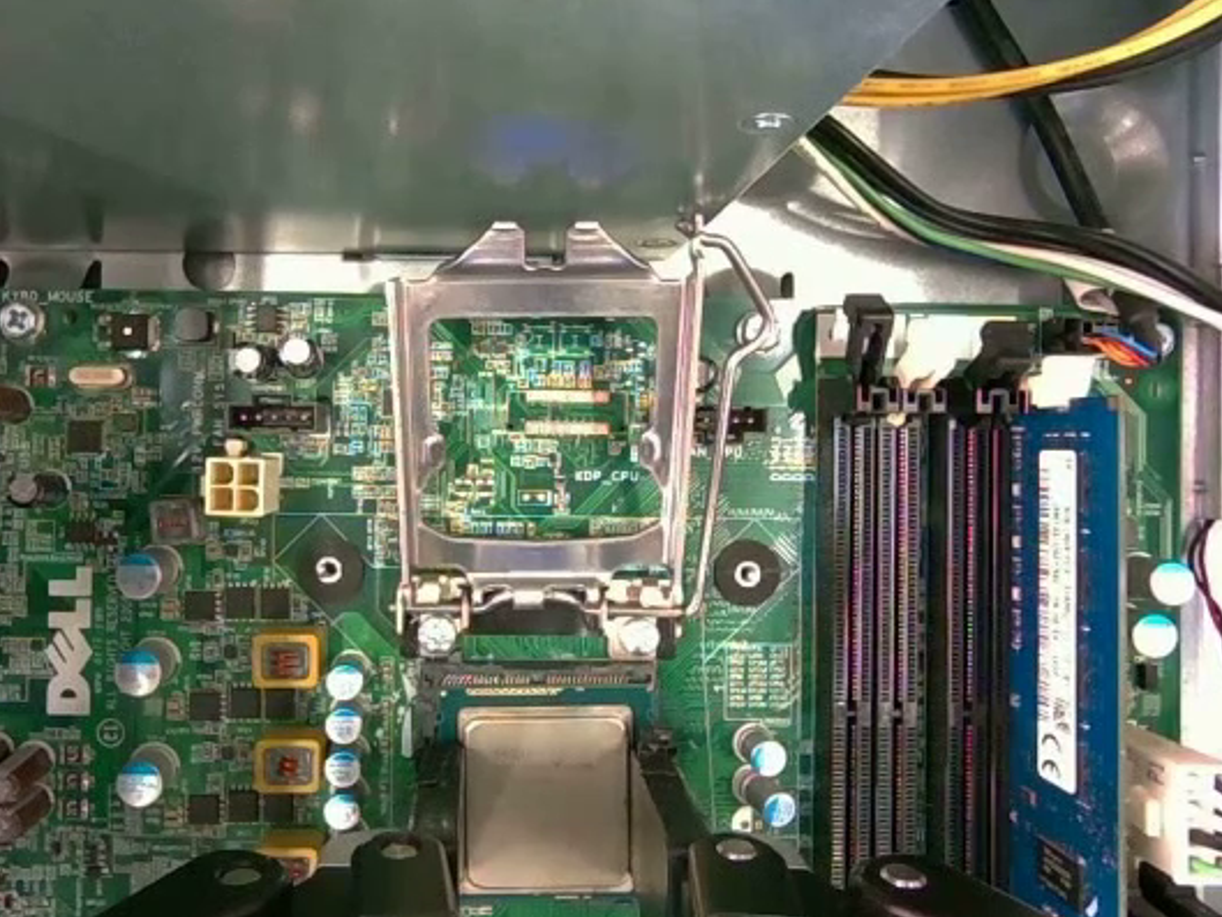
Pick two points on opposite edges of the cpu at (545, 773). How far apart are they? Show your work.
Physical size ≈ 3.1 cm
Edges: (545, 707), (545, 892)
Size in pixels = 892 - 707 = 185 px
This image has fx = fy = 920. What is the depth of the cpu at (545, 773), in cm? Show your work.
Depth = focal length × physical size / size in pixels = 920 × 3.1 / 185 = 15.4 cm
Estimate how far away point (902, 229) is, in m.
0.162
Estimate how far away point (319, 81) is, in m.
0.088
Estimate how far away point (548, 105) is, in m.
0.094
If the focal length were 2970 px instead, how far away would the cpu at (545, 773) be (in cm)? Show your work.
Depth = focal length × physical size / size in pixels = 2970 × 3.1 / 185 = 49.8 cm
